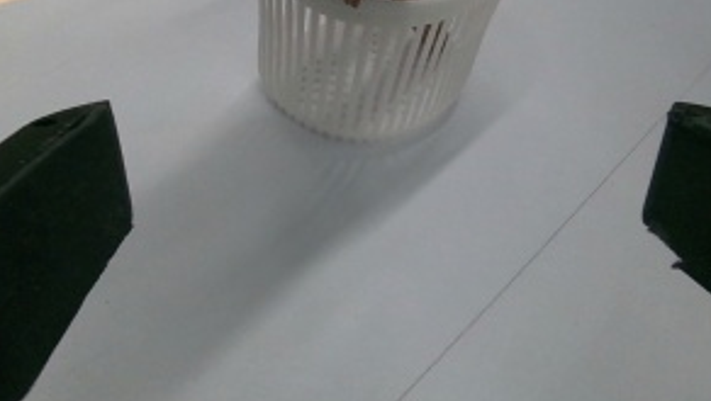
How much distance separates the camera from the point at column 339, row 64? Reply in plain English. The depth at the point at column 339, row 64 is 22.7 cm.
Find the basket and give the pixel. column 385, row 25
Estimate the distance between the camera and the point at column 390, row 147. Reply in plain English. From where the picture was taken, the point at column 390, row 147 is about 27.9 cm away.
